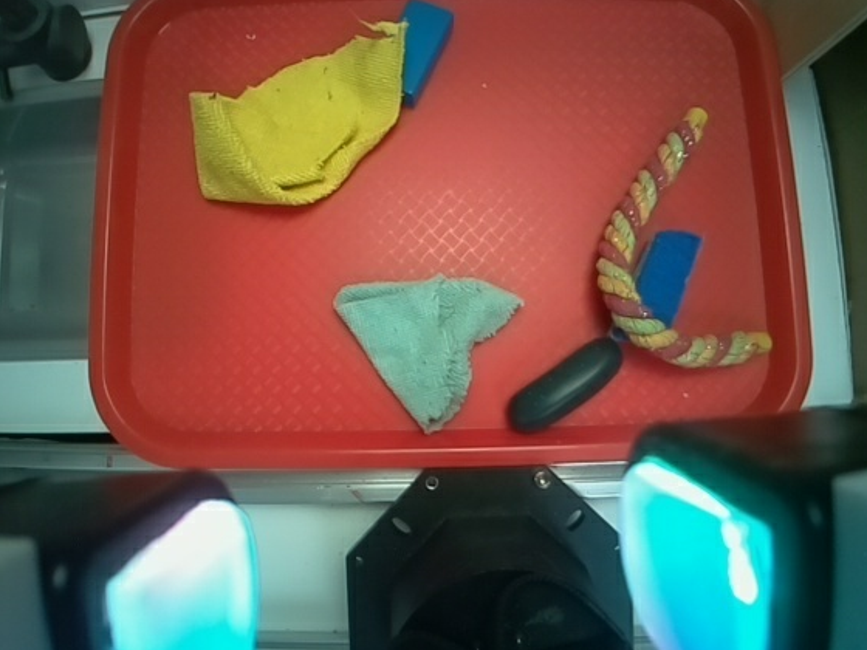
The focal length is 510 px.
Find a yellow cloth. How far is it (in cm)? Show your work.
Pixel: (288, 136)
Opposite edges: (197, 170), (401, 88)
Apparent size = √((401 - 197)² + (170 - 88)²) = 220 px
True size ≈ 12.5 cm
Distance = focal length × true size / apparent size = 510 × 12.5 / 220 = 29.0 cm
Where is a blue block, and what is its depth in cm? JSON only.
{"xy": [424, 48], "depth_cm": 29.1}
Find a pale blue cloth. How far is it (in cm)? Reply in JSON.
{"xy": [428, 338], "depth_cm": 27.5}
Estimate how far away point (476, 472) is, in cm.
26.0
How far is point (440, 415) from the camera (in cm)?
27.1
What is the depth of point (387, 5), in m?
0.303
